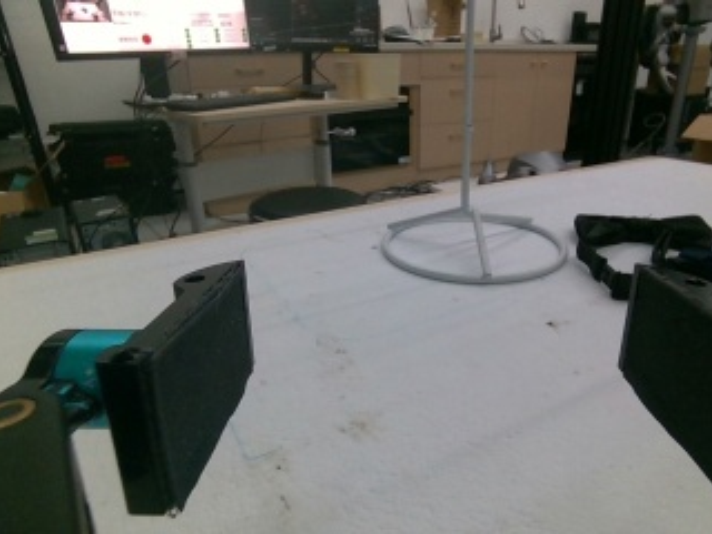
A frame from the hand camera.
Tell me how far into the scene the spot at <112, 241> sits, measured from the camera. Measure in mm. The depth is 1555 mm.
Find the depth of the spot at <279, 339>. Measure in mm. Close to 258 mm.
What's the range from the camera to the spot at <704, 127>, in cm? That's 192.6 cm.
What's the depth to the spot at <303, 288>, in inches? Around 12.3 in.
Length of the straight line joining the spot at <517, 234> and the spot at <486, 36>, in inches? Roughly 133.3 in.
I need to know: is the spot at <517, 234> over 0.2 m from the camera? yes
